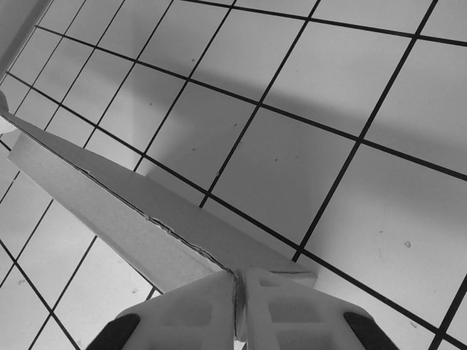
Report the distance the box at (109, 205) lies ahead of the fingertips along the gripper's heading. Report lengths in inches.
2.1
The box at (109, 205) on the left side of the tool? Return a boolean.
True
